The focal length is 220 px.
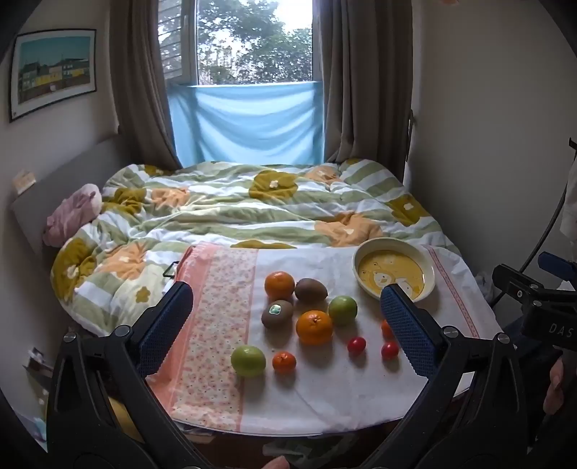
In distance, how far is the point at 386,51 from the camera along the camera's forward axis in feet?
3.270

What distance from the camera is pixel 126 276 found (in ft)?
2.140

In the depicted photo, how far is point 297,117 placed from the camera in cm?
146.6

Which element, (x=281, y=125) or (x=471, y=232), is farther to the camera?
(x=281, y=125)

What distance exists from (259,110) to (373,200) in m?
1.018

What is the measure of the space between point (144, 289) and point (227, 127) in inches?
49.56

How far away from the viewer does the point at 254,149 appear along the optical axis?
1.570m

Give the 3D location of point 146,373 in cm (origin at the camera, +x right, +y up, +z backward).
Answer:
(-5.4, -5.9, -5.7)

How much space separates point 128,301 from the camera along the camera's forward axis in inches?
22.60

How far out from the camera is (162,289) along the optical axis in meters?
0.635

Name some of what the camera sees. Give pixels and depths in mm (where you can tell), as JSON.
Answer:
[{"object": "curtained window", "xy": [252, 54]}, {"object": "cloth-covered table", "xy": [324, 389], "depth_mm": 259}, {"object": "pink pillow", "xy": [72, 213]}, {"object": "flowered duvet", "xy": [252, 205], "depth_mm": 1008}, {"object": "empty yellow bowl", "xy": [393, 267], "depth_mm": 458}]

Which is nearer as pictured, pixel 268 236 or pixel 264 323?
pixel 264 323

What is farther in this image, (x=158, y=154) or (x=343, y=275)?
(x=158, y=154)

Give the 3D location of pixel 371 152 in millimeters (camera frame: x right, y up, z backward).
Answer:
(544, 446, -1321)

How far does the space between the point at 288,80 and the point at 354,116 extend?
567mm

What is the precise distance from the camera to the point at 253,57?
1229 mm

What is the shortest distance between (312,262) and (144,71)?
5.172 ft

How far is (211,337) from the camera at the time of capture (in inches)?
13.20
